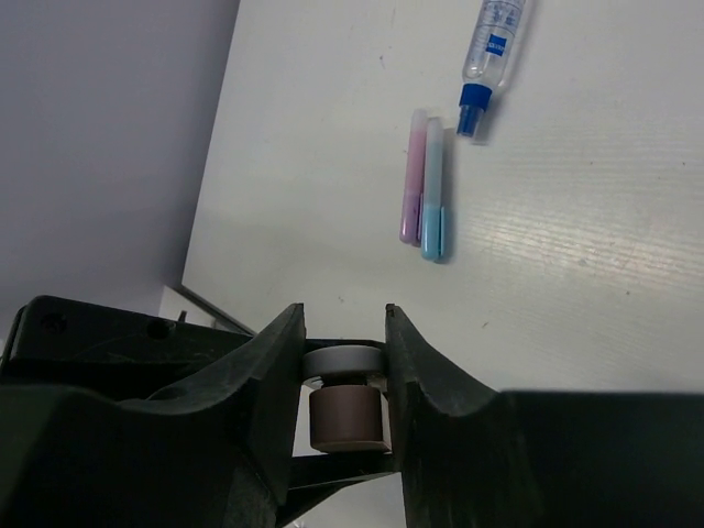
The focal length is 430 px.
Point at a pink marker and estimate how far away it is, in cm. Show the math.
Position in the image: (413, 175)
Opposite edges: (409, 242), (418, 110)
Size in the image = √((418 - 409)² + (242 - 110)²) = 132 px
Physical size ≈ 11.6 cm
Distance from the camera = focal length × physical size / size in the image = 430 × 11.6 / 132 = 37.8 cm
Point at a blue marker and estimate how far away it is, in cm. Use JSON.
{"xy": [432, 189], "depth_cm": 35.6}
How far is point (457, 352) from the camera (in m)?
0.34
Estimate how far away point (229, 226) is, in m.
0.63
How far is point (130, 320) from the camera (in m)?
0.15
